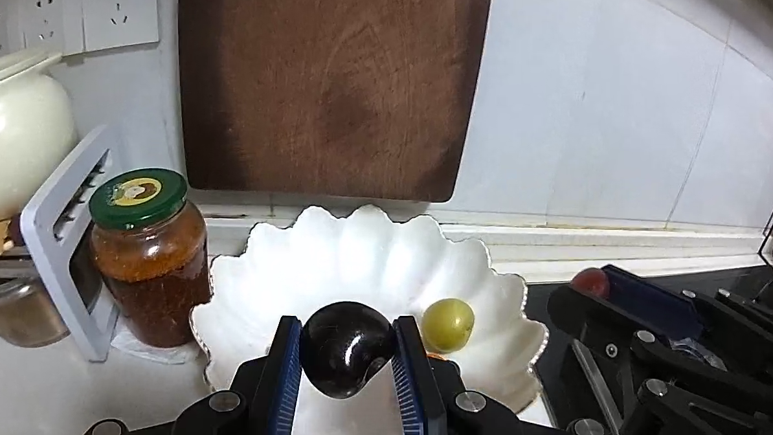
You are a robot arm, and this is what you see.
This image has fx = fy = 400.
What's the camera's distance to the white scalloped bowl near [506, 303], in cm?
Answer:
Roughly 34.3 cm.
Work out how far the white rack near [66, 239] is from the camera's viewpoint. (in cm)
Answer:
Roughly 25.3 cm.
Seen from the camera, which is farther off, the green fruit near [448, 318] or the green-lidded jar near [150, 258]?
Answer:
The green fruit.
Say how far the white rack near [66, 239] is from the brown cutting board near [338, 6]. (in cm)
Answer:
Roughly 28.6 cm.
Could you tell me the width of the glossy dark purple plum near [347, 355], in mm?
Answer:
Roughly 29 mm.
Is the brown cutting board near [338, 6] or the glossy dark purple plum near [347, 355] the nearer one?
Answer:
The glossy dark purple plum.
